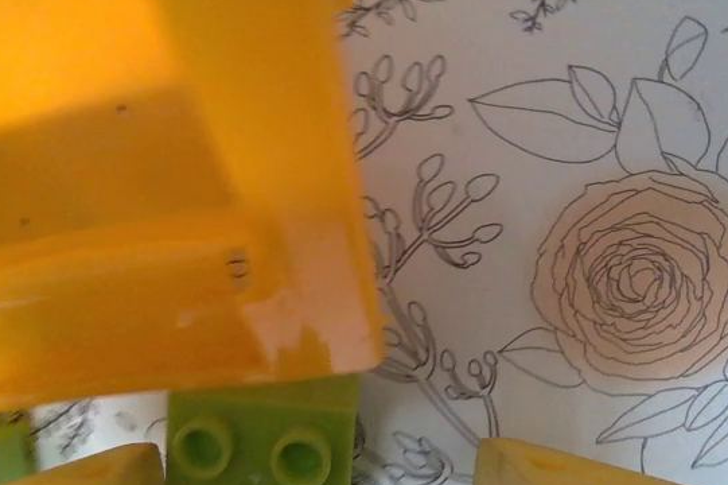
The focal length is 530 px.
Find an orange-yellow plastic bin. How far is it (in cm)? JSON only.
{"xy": [109, 212], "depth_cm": 10.1}
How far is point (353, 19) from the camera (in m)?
0.095
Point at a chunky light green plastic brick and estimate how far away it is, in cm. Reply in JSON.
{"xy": [263, 482], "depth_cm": 8.8}
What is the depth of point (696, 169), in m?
0.090
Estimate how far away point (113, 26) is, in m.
0.097
